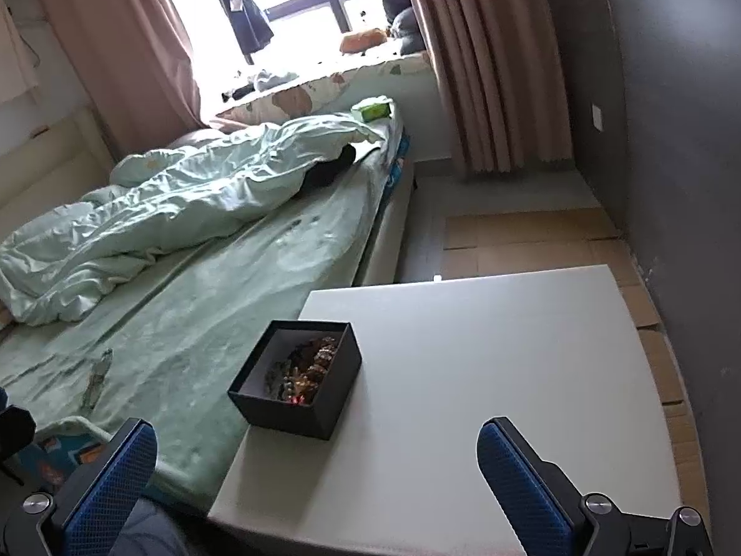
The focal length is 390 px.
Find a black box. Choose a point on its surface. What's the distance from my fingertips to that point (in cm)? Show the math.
Where the fingertips would meet: pixel (317, 419), depth ≈ 12.9 cm
Black box: pixel (314, 418), depth ≈ 34.7 cm
Ahead = object depth - fingertip depth = 34.7 - 12.9 = 21.8 cm
Right of the fingertips ≈ -0.1 cm
Down from the fingertips ≈ 6.1 cm
Straight-line distance = √(ahead² + right² + down²) = √(21.8² + (-0.1)² + 6.1²) = 22.6 cm
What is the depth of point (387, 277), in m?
1.048
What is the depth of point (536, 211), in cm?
130.4
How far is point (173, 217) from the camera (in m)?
0.901
